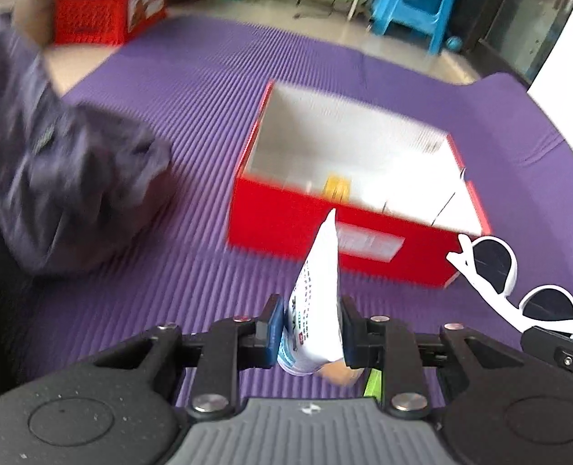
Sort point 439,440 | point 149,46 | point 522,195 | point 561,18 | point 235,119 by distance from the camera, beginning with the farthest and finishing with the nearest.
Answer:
point 561,18 > point 149,46 > point 522,195 > point 235,119 > point 439,440

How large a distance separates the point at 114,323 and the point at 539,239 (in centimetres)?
70.3

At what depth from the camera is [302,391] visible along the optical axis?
11.46 inches

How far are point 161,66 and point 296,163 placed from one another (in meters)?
0.402

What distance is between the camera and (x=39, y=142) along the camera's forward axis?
0.223 metres

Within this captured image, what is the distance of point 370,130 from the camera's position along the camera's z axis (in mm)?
470

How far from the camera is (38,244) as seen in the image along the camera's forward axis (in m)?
0.224

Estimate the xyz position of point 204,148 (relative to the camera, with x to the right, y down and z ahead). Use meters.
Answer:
(-0.122, -0.122, 0.481)

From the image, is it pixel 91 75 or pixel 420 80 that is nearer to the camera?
pixel 91 75

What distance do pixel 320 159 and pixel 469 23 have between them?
4.424ft

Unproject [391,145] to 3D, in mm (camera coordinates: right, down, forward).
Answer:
(158, -131, 486)

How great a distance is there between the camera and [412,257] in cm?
35.8

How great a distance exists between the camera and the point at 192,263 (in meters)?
0.356

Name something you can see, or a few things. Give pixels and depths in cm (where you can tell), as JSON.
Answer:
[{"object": "sunglasses", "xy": [509, 282]}, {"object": "dark blue cloth", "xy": [41, 173], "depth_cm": 21.8}, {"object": "white printed tube", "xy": [318, 305]}, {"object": "open red box", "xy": [283, 217], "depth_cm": 32.9}]

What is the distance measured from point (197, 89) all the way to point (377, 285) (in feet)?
1.577

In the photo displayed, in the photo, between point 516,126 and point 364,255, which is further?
point 516,126

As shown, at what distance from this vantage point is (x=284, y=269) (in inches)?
14.77

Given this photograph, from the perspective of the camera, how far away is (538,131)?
2.191ft
